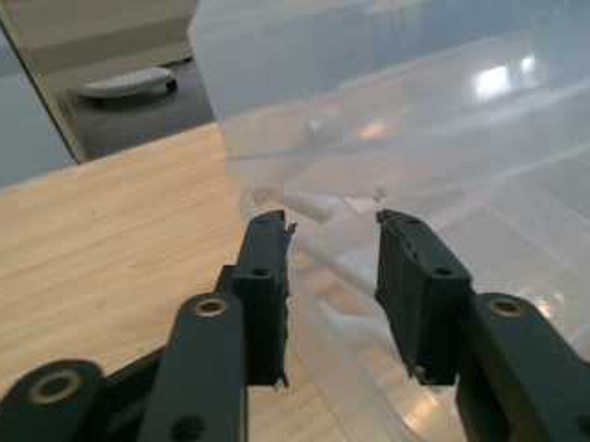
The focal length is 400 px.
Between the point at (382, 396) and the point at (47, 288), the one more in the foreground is the point at (382, 396).
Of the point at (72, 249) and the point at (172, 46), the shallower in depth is the point at (72, 249).
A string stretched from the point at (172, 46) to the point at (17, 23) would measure 17.1in.
